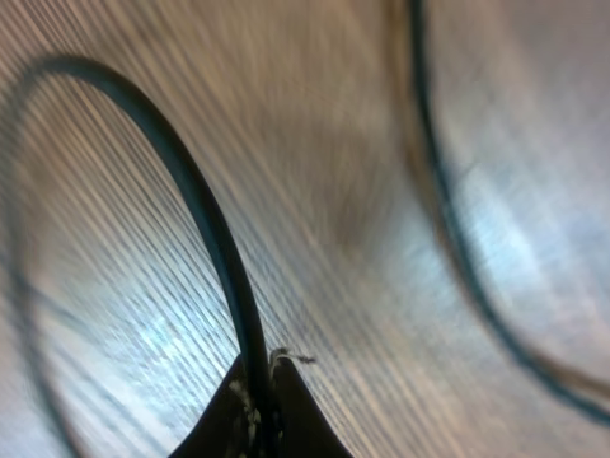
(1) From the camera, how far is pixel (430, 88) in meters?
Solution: Pixel (430, 88) sits about 0.117 m away.
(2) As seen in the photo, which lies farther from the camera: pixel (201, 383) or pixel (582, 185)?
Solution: Pixel (201, 383) is more distant.
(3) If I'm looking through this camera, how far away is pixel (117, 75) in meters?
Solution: I'd say 0.122 m.
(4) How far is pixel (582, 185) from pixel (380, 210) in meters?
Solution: Close to 0.055 m.
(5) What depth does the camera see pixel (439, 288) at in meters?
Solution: It's 0.132 m away.
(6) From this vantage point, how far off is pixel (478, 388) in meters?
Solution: It's about 0.140 m away.
